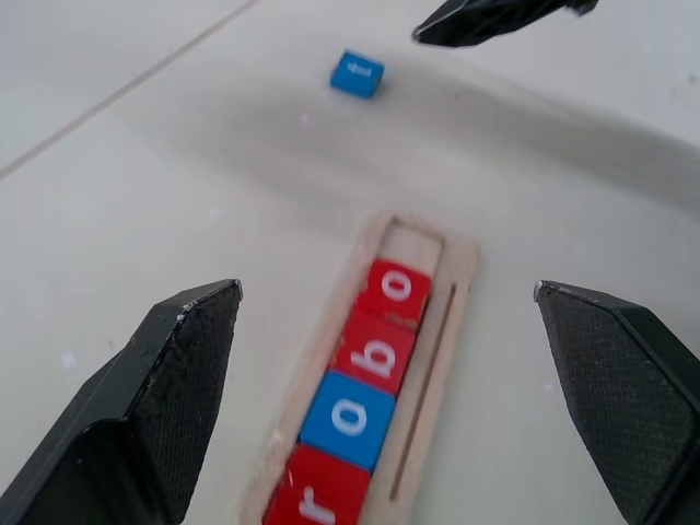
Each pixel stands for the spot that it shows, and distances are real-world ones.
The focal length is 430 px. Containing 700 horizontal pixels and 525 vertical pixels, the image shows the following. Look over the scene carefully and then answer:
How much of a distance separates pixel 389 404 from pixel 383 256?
7.8cm

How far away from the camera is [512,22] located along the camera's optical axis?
0.176 m

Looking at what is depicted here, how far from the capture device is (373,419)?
6.69 inches

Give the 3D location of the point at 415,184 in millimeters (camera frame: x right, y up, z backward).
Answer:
(39, 47, -256)

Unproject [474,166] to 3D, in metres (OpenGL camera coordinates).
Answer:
(0.078, 0.061, -0.270)

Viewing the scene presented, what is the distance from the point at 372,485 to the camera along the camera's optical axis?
16.3cm

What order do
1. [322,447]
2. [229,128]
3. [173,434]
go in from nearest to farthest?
[173,434], [322,447], [229,128]

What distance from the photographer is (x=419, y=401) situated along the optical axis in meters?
0.185

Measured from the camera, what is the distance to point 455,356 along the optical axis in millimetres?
201

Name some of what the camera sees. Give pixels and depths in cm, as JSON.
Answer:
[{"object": "loose blue letter block", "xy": [358, 73], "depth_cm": 27.4}]

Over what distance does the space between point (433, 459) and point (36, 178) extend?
0.750 ft

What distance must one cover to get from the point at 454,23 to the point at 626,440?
160 millimetres

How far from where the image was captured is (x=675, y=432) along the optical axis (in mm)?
59

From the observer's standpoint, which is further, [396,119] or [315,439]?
[396,119]

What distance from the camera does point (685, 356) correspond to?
6.4 cm

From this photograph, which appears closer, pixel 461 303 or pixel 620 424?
pixel 620 424

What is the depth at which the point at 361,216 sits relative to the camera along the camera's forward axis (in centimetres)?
23.7
